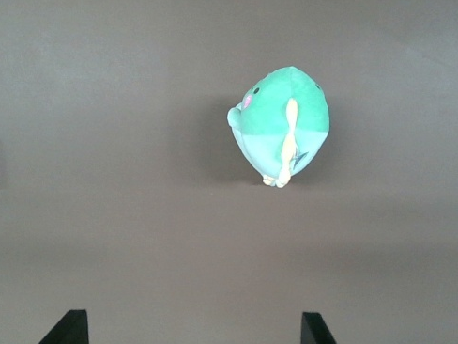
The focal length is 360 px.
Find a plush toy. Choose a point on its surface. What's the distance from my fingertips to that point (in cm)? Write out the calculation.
Where the fingertips would meet: at (198, 320), depth ≈ 16.4 cm
Plush toy: at (279, 123), depth ≈ 39.3 cm
Forward = object depth - fingertip depth = 39.3 - 16.4 = 22.9 cm
Right of the fingertips ≈ 7.3 cm
Down from the fingertips ≈ -13.0 cm
Straight-line distance = √(forward² + right² + down²) = √(22.9² + 7.3² + (-13.0)²) = 27.3 cm
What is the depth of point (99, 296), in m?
0.64
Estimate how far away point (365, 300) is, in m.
0.62
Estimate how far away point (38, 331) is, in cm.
65.3
